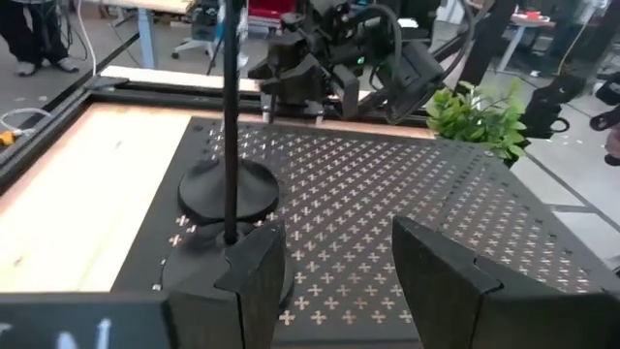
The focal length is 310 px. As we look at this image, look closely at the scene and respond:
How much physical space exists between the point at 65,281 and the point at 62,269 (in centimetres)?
1.5

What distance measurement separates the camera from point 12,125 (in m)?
1.77

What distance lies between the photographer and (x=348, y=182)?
10.00 inches

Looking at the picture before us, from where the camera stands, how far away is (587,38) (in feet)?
2.05

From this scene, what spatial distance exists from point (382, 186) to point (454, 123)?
0.871ft

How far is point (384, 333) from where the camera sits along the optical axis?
0.16 meters

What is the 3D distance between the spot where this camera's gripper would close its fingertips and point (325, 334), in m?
0.07

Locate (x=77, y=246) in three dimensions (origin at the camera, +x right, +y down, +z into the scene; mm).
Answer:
(-236, 69, 311)

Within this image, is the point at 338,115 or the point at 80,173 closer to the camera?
the point at 80,173

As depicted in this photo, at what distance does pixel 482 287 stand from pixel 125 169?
0.46 meters

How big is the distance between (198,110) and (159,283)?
1.585ft

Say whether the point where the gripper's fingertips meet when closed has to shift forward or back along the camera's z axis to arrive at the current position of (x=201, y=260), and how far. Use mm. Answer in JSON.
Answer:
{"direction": "forward", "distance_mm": 43}

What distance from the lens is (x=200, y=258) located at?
6.06 inches

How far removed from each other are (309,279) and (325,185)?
0.09m

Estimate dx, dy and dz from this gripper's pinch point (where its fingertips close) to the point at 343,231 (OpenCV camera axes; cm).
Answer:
(1.1, 1.7, 10.2)

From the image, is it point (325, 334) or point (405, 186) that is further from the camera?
point (405, 186)

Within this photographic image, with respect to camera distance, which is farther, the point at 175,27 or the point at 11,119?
the point at 175,27

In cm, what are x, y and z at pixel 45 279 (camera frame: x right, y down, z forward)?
(-24.1, 9.2, 28.0)

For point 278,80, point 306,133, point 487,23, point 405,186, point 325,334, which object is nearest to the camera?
point 325,334

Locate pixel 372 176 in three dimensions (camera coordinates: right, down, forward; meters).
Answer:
(0.051, 0.000, 0.266)

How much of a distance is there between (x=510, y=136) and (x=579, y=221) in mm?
1963

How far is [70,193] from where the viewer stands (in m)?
0.36

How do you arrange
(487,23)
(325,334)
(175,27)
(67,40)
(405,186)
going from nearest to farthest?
1. (325,334)
2. (405,186)
3. (487,23)
4. (67,40)
5. (175,27)

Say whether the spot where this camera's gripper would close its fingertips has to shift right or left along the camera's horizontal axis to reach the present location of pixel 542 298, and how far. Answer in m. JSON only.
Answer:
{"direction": "right", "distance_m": 0.024}

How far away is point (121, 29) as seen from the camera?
3.09m

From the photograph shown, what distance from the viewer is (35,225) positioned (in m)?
0.32

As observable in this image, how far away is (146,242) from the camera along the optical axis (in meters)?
0.18
